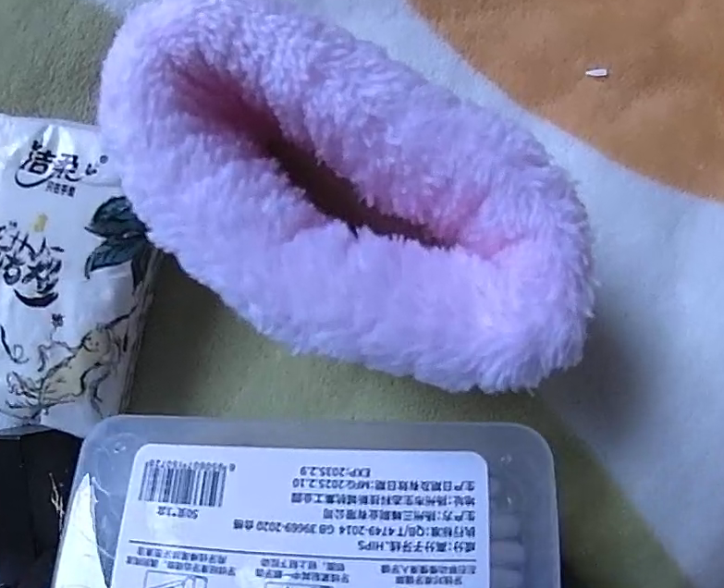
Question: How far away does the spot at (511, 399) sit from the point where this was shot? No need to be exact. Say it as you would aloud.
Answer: One hundred six millimetres

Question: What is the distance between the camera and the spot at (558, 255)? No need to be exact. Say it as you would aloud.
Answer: Sixty-nine millimetres

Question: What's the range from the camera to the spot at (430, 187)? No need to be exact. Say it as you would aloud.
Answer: Seventy-three millimetres

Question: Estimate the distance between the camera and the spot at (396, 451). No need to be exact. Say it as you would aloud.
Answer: Eighty-six millimetres

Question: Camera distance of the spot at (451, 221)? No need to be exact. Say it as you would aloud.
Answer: Seventy-four millimetres

